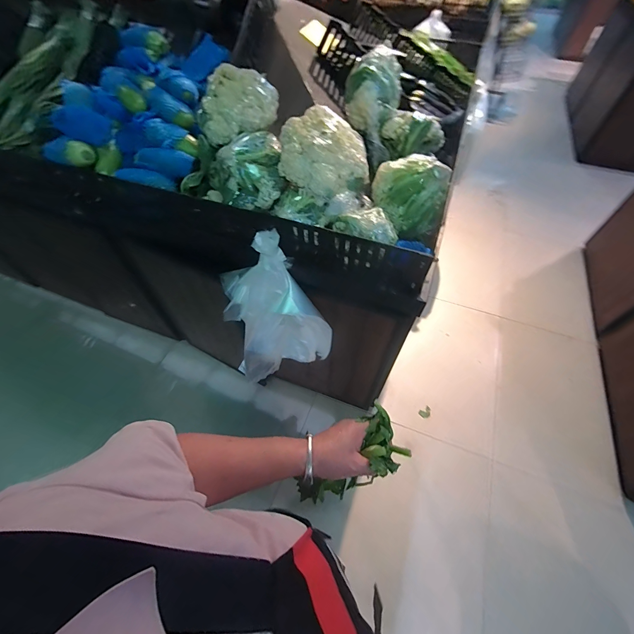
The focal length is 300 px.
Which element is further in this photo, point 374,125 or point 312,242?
point 374,125

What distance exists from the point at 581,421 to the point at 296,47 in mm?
1988

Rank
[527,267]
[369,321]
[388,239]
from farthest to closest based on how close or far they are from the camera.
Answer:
[527,267] → [369,321] → [388,239]

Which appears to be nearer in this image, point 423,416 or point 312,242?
point 312,242

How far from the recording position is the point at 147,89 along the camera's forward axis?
0.880 meters

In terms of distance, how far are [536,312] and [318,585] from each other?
2057mm

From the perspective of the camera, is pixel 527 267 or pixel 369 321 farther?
pixel 527 267

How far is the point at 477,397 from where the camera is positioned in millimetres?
1447

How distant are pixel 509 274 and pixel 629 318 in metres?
0.637

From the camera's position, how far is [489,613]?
1361 millimetres

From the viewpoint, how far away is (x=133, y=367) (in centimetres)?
165.8

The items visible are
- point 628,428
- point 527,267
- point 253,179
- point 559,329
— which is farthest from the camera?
point 527,267

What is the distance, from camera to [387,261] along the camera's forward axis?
0.680 meters

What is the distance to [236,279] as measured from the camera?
2.739 ft

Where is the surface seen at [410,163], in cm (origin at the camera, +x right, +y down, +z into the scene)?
(22.9, -37.7, 74.2)

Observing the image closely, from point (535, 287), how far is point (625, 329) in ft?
1.587

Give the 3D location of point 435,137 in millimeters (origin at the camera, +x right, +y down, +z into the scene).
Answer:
(342, -517, 871)

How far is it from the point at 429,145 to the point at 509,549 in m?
1.766

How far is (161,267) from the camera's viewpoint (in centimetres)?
115.2

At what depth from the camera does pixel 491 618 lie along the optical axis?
135.1cm

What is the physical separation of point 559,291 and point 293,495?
1.966m

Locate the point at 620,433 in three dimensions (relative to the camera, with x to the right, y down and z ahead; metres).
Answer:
(1.398, 0.538, 1.391)

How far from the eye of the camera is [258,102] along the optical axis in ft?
2.433
